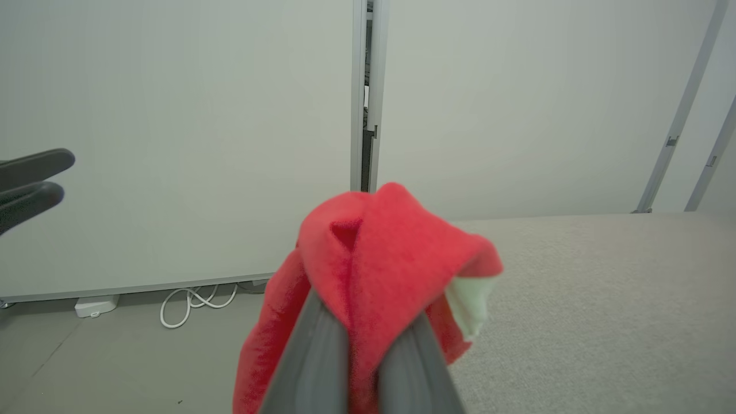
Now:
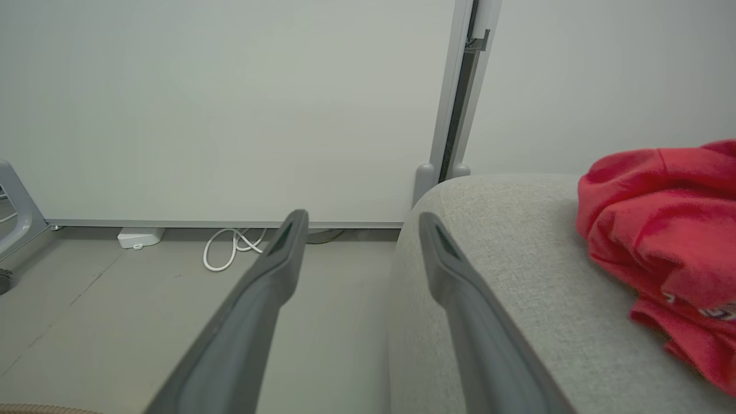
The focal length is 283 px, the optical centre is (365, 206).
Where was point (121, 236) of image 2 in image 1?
[77, 306]
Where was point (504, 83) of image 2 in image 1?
[394, 158]
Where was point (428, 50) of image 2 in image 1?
[337, 141]
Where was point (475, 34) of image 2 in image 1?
[368, 128]
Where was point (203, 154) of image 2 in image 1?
[161, 227]
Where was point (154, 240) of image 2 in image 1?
[110, 307]
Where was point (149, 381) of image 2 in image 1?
out of view
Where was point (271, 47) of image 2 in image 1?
[218, 144]
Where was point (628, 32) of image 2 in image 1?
[471, 120]
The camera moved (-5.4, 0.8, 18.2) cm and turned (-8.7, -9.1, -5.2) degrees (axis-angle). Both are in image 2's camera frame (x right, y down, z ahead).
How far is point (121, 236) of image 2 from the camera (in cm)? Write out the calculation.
Same point in image 1: (77, 306)
Lens distortion: too large to triangulate
Estimated depth ≈ 70.6 cm
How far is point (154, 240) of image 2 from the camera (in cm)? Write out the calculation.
Same point in image 1: (110, 307)
Lens distortion: too large to triangulate
Estimated depth ≈ 72.7 cm
